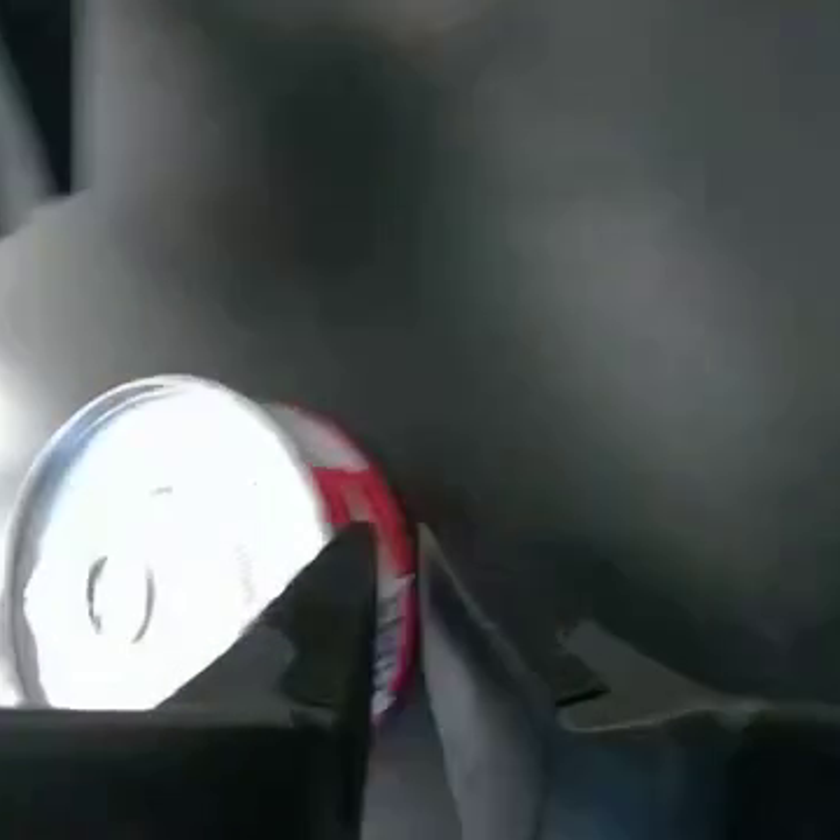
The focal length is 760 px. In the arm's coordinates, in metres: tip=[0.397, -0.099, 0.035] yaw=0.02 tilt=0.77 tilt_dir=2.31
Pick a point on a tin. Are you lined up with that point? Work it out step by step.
Tin: at (194, 491)
Where the gripper would land if it went straight down: (500, 564)
Error right in the image ≈ -0.048 m
Error up in the image ≈ 0.014 m
Image right, in the arm's axes = (cos(yaw), sin(yaw)) = (cos(0.02), sin(0.02)) = (1.000, 0.020)
Image up, in the arm's axes = (-sin(yaw), cos(yaw)) = (-0.020, 1.000)
Move = error right · image right + error up · image up = -0.048 · (1.000, 0.020) + 0.014 · (-0.020, 1.000) = (-0.048, 0.013) m
Target = tip + move = (0.397, -0.099) + (-0.048, 0.013) = (0.349, -0.086) m
Length of the move = √((-0.048)² + 0.013²) = 0.050 m
Lined up (within 0.02 m)? 0.050 ≥ 0.02, so no
